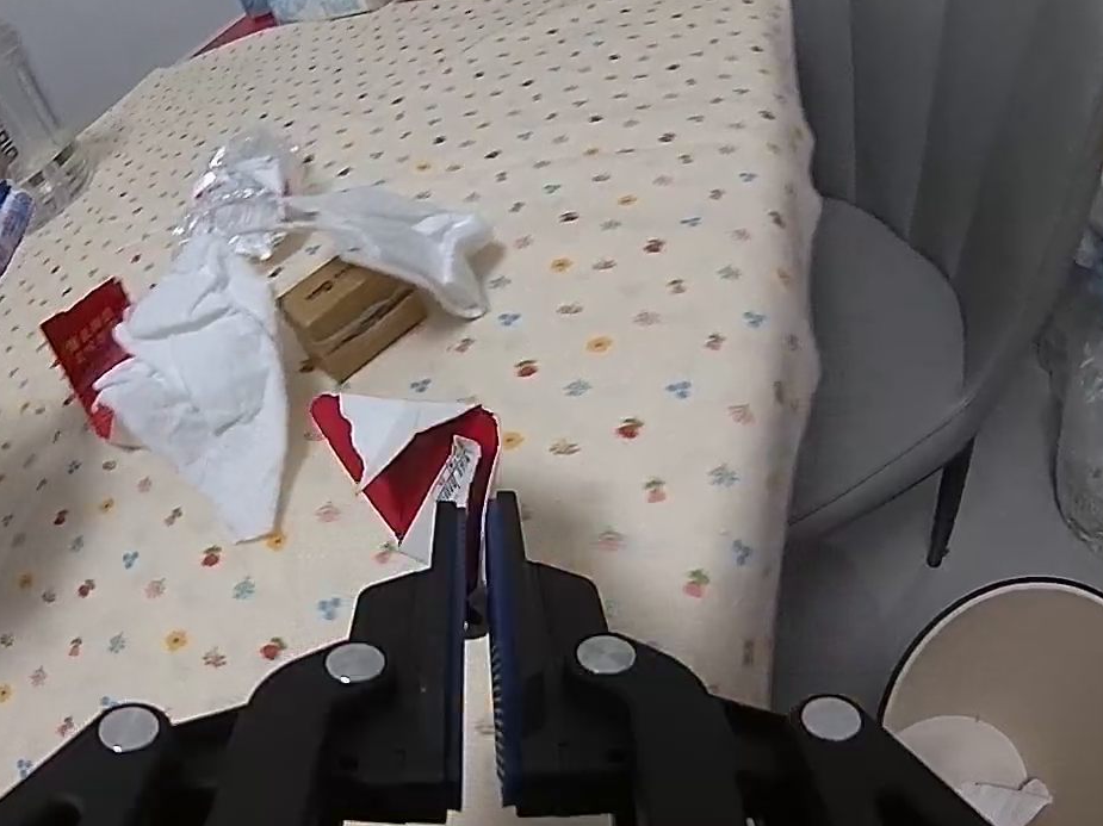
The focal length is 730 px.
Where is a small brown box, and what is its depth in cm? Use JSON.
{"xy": [345, 303], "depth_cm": 26.0}
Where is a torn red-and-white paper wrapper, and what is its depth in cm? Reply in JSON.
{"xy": [413, 452], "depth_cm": 16.0}
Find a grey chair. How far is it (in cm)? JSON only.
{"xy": [942, 84], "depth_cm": 54.2}
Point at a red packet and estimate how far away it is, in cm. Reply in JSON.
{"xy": [84, 333], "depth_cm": 28.7}
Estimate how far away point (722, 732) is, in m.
0.063
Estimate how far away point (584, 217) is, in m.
0.306
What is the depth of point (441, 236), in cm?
28.7
